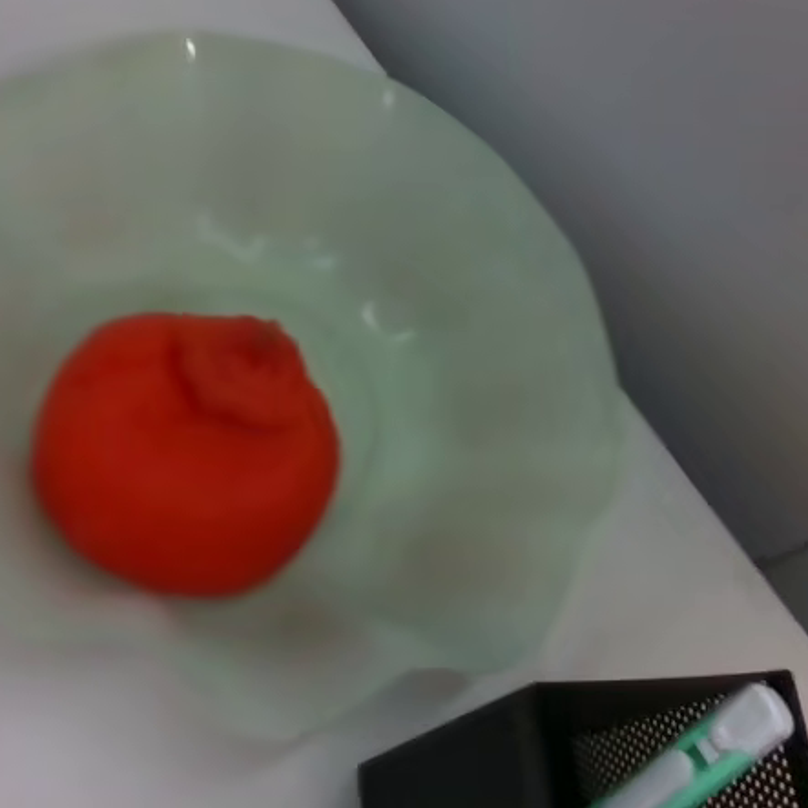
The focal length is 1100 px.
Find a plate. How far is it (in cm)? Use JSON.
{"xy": [453, 274], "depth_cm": 38.5}
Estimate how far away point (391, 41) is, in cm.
46.5
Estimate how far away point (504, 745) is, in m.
0.248
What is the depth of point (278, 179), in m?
0.376
